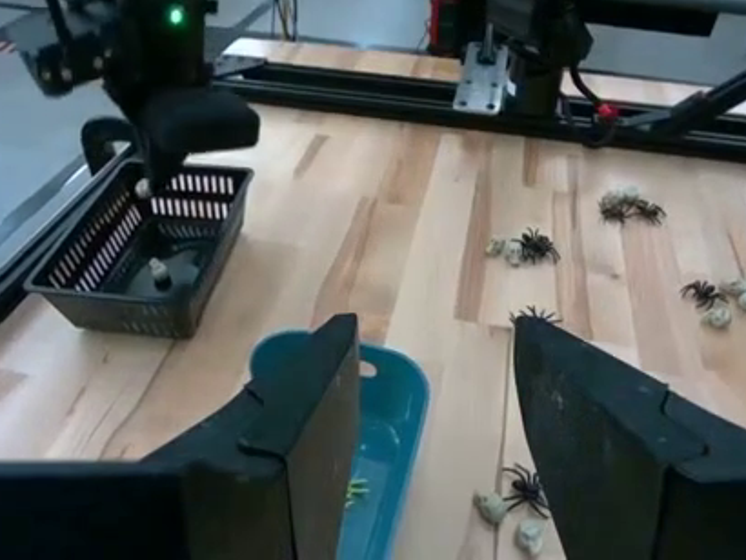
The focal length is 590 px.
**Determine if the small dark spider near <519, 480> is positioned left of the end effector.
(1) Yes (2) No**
(2)

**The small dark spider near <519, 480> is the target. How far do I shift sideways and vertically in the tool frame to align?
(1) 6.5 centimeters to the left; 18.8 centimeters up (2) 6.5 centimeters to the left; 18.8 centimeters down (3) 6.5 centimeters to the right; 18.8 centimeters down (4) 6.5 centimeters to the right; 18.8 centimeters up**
(3)

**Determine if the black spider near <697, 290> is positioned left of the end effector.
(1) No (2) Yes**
(1)

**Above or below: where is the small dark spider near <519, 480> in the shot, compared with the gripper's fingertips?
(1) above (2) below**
(2)

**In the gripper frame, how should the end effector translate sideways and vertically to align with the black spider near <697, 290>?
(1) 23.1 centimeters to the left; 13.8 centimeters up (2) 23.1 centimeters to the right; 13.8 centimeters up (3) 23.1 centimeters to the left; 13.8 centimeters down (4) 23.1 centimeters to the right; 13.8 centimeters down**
(4)

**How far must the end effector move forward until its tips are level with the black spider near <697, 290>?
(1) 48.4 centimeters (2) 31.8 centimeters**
(2)

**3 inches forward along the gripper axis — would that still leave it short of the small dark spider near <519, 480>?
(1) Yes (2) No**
(1)

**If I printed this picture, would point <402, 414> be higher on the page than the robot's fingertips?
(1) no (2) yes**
(1)

